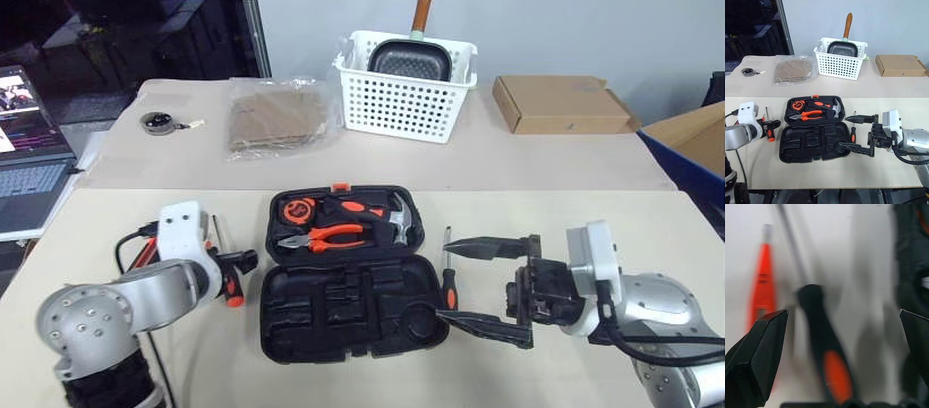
> the depth at the point at (843, 241)? No need to be exact. Say it as you would aloud.
thirteen centimetres
> camera to the black-and-orange screwdriver near (827, 349) longer than camera to the point at (825, 280)?
no
> So how far away from us is the orange tester near (762, 285) in this picture? No need to be exact. Say it as you would aloud.
eleven centimetres
> Could you estimate how far the point at (743, 286) is from the camera? No need to be exact. Say it as you would aloud.
eleven centimetres
> In this picture, how far from the camera is the point at (919, 329)? No need to be exact. Say it as you would aloud.
eight centimetres
> What is the distance between the camera and the point at (813, 269)? No need to be exact. Say it as you would aloud.
twelve centimetres
